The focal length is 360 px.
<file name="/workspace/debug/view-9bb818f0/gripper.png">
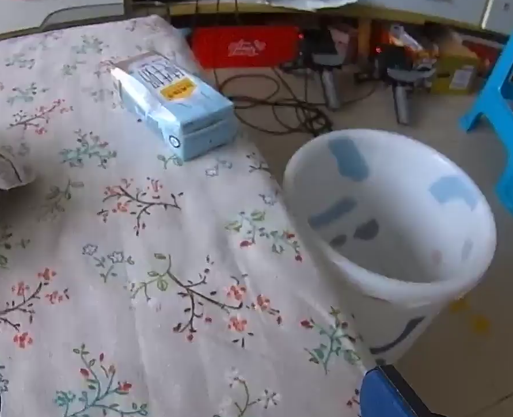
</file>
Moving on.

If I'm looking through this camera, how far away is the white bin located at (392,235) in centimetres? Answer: roughly 47.5 centimetres
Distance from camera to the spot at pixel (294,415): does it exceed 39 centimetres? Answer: no
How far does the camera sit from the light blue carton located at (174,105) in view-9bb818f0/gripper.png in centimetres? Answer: roughly 31.5 centimetres
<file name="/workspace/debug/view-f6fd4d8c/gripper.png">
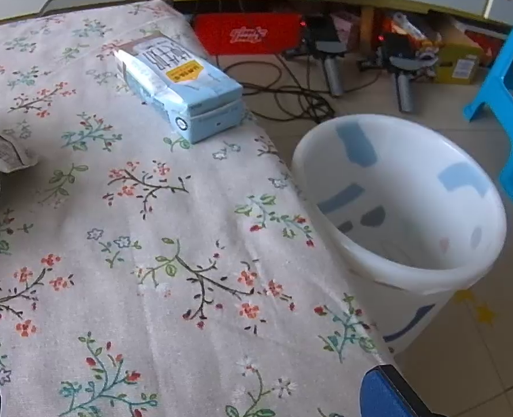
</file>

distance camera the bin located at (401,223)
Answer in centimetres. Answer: roughly 46.8 centimetres
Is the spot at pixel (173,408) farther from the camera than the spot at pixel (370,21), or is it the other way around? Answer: the spot at pixel (370,21)
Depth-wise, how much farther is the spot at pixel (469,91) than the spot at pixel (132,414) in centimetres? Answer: roughly 108.8 centimetres
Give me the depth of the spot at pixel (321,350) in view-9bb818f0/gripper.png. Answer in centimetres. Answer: roughly 22.2 centimetres
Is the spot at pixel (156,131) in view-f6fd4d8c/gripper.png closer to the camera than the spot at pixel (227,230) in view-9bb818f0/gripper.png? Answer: no
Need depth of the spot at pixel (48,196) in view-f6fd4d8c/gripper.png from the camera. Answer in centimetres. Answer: roughly 25.6 centimetres
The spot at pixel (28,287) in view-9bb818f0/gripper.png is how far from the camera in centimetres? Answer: roughly 22.0 centimetres
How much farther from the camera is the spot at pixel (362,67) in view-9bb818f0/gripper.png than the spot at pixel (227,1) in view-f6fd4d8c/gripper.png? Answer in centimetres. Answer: 23.1 centimetres
